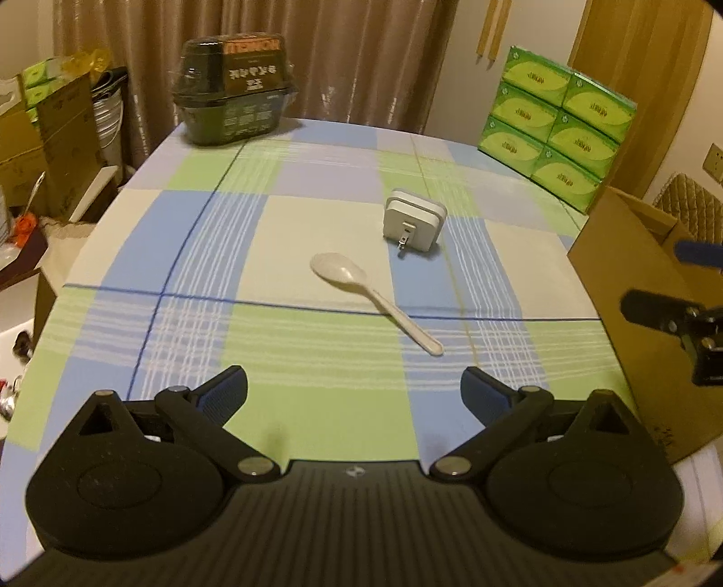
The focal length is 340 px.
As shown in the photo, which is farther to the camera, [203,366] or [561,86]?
[561,86]

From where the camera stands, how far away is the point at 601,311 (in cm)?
34.2

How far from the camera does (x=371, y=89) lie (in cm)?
125.5

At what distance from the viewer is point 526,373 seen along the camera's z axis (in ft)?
0.908

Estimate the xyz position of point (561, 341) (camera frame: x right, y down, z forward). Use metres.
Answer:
(0.220, 0.056, 0.311)

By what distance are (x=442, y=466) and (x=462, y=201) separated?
1.490 feet

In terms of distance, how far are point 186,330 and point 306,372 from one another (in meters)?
0.105

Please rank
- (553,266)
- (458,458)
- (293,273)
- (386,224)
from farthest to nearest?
(553,266)
(386,224)
(293,273)
(458,458)

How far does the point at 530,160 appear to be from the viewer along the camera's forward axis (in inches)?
21.81

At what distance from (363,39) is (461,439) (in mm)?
1395

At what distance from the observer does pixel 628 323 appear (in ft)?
0.957

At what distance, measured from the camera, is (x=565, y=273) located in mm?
391

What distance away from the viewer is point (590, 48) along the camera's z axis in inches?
17.45

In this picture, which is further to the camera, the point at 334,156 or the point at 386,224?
the point at 334,156

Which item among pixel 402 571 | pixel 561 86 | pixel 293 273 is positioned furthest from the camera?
pixel 561 86

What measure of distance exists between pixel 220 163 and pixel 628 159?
3.228 feet

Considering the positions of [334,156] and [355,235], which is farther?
[334,156]

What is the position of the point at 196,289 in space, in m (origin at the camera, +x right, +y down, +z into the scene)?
(-0.143, 0.001, 0.280)

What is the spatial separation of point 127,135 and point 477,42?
1449 mm

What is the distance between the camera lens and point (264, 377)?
23.8 cm

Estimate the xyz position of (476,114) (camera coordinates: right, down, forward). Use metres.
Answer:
(0.380, -0.544, 0.909)

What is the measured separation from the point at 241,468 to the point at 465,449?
48mm

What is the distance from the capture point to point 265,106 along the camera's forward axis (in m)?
0.461
